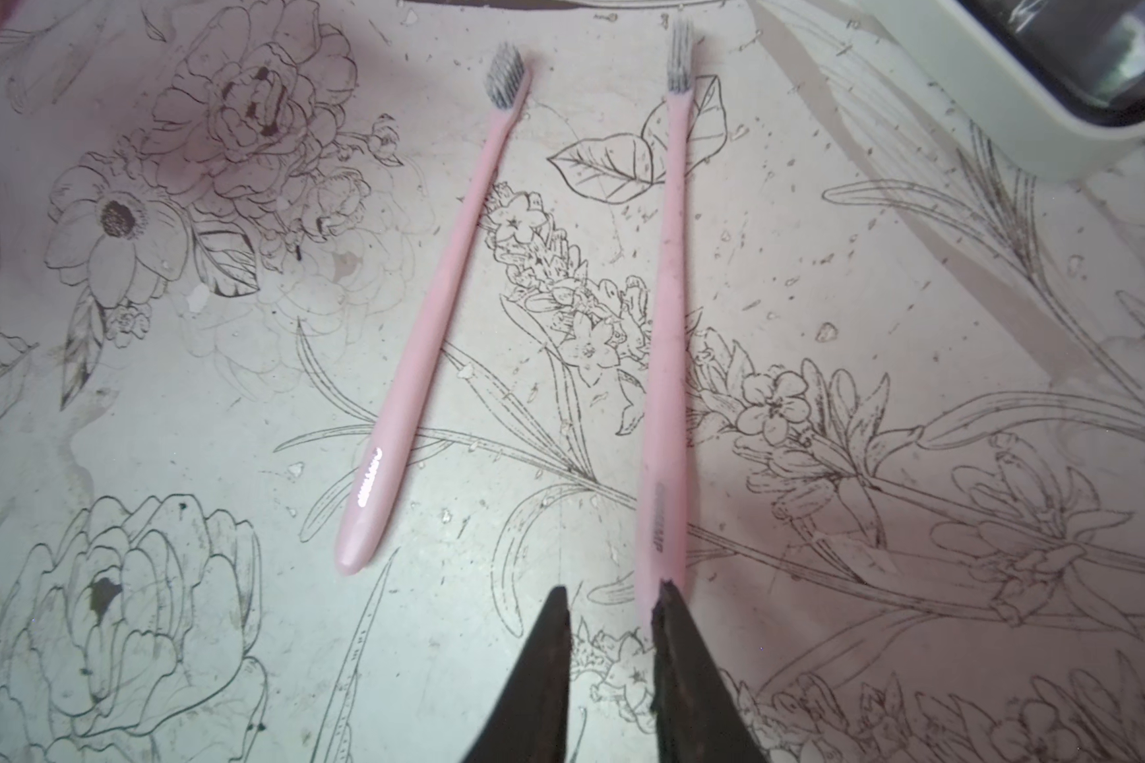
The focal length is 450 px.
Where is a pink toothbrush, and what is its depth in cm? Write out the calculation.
Position in the image: (369, 506)
Edges: (346, 574), (518, 54)
Span in pixels = sqrt((518 - 346)**2 + (574 - 54)**2) = 548 px
True span ~ 18.0 cm
Depth = focal length * true span / span in pixels = 450 * 18.0 / 548 = 14.8 cm
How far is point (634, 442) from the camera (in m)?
0.144
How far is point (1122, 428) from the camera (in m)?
0.120
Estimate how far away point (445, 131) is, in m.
0.178
